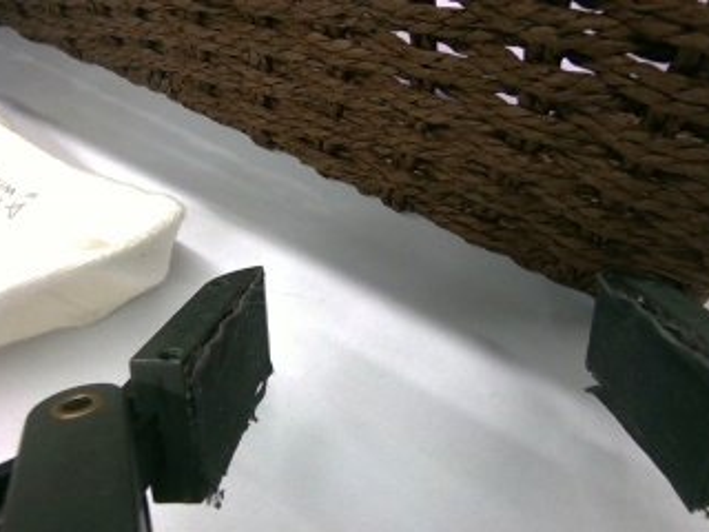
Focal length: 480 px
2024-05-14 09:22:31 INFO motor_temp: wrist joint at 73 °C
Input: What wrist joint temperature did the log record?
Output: 73 °C
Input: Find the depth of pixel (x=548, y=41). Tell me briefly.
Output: Pixel (x=548, y=41) is at a depth of 8.6 centimetres.
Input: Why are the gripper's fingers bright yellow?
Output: They aren't yellow; they're black.
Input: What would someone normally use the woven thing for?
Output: Holding or storing things.
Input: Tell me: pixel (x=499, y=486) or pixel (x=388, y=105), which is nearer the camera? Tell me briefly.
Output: Comparing how far pixel (x=499, y=486) and pixel (x=388, y=105) are from the camera, the nearer is pixel (x=499, y=486).
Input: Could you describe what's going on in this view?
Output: Two dark, worn-looking gripper fingers reach over a smooth white surface. A brown woven item stretches across the top, and a white, fabric-like object with some handwriting on it sits at the left.
